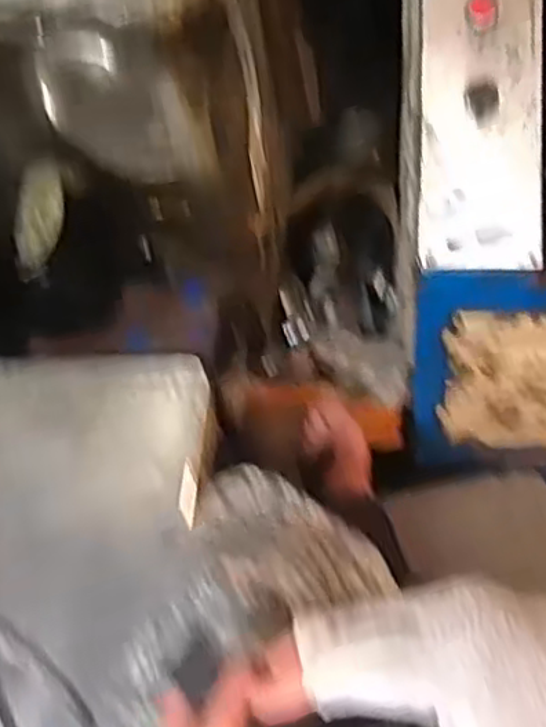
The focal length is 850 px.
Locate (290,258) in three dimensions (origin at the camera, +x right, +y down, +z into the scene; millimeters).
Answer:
(27, -163, 1300)

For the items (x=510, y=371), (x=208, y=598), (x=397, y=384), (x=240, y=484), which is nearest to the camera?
(x=208, y=598)

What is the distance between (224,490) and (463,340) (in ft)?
1.482

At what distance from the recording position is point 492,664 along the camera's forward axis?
0.967 feet

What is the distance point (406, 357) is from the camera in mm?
1129

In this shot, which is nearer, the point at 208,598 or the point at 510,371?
the point at 208,598

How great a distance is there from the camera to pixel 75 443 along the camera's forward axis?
2.251ft

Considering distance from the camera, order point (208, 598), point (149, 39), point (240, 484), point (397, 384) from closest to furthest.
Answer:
point (208, 598) < point (149, 39) < point (240, 484) < point (397, 384)

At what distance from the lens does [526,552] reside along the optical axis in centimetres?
117.0

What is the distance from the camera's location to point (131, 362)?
0.728 meters

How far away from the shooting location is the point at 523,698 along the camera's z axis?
291mm

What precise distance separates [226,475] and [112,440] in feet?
0.317

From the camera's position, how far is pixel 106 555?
63.4 centimetres

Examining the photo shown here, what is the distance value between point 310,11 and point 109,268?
2.993 feet

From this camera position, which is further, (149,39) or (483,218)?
(483,218)

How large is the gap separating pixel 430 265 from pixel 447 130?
0.146m

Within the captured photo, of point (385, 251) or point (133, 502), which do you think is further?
point (385, 251)

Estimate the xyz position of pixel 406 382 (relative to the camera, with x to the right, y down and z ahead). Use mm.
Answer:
(178, 24, 1134)

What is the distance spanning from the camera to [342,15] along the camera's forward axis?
1.542 metres

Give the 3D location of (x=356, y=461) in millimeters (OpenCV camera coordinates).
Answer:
(90, 101, 921)

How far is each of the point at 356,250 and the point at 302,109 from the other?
0.310 m

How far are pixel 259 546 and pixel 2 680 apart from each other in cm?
20.8

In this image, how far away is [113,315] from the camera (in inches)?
34.13
